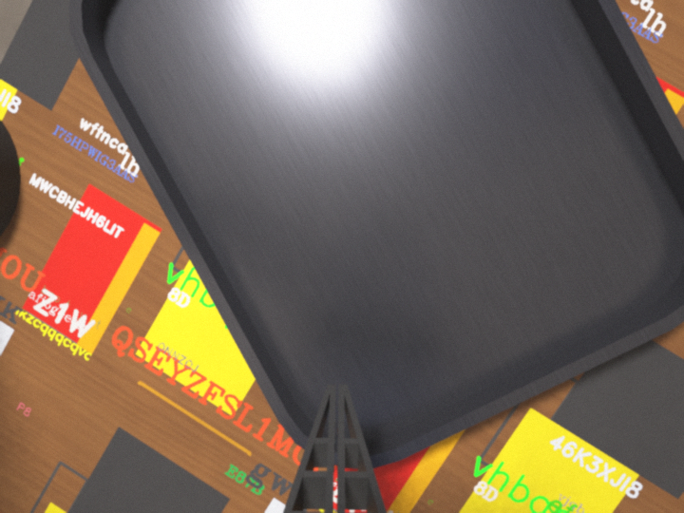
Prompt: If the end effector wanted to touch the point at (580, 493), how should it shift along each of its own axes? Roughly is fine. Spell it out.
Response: Right: twelve centimetres, down: eight centimetres, forward: three centimetres.

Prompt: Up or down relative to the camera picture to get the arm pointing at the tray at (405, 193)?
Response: Up.

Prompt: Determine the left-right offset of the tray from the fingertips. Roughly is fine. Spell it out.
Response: Right: three centimetres.

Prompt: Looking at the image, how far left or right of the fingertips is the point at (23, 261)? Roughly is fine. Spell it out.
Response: Left: sixteen centimetres.

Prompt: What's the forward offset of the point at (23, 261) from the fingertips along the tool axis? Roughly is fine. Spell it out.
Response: Eight centimetres.

